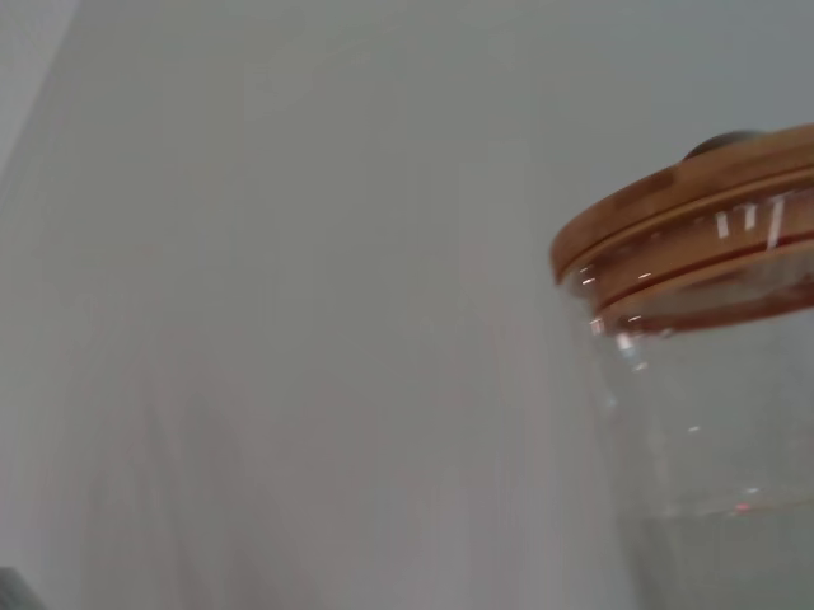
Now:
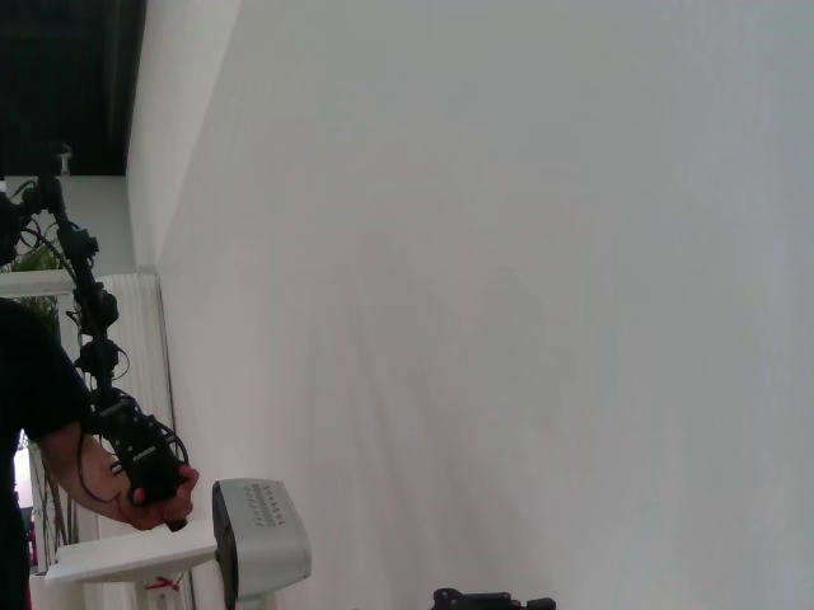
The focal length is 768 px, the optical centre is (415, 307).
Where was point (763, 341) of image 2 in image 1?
[524, 429]
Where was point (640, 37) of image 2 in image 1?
[424, 167]
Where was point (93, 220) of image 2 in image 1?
out of view
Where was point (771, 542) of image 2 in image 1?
out of view
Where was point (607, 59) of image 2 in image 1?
[397, 182]
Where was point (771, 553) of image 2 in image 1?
out of view
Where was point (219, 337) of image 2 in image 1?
out of view
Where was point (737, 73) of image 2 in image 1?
[499, 204]
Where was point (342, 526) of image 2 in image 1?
out of view
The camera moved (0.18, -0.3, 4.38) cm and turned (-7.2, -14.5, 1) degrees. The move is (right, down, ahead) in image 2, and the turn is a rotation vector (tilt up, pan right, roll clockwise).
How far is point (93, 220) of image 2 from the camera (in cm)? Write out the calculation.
In image 1: out of view, so can't triangulate
Estimated depth: about 393.1 cm
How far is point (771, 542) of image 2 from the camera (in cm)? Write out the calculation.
In image 1: out of view, so can't triangulate
Estimated depth: about 47.5 cm
